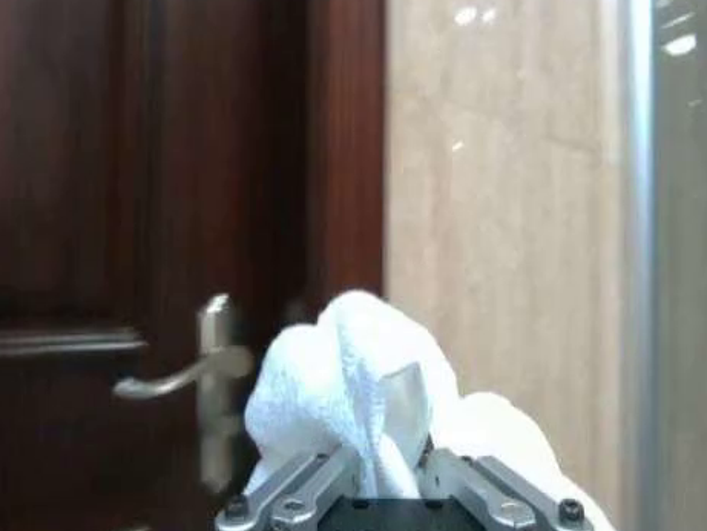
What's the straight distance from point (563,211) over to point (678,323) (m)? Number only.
0.245
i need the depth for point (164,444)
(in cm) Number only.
50.5
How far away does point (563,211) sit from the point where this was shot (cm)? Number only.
70.7
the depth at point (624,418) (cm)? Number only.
77.6
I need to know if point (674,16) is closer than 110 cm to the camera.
Yes
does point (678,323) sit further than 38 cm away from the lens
Yes
